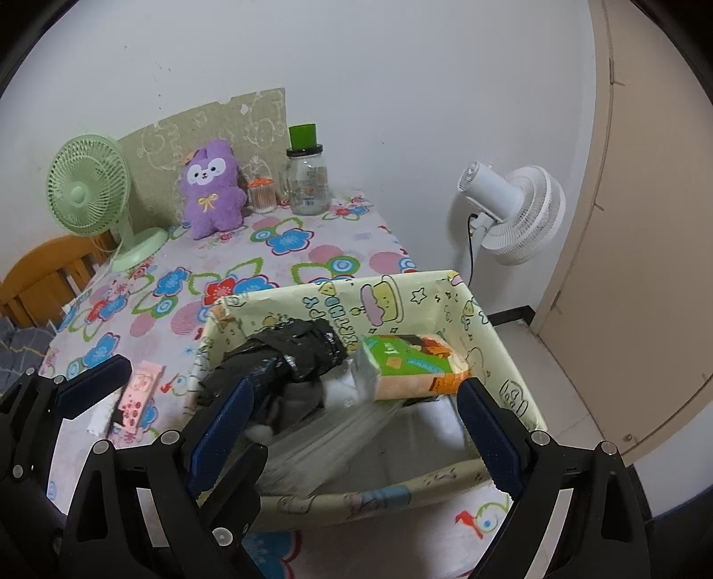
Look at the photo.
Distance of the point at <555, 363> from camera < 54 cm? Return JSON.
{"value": false}
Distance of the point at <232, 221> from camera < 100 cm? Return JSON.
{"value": true}
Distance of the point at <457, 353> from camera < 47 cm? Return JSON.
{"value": true}
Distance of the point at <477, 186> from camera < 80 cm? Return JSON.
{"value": true}
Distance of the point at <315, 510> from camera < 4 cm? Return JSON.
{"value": false}
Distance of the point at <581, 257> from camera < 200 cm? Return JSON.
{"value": true}
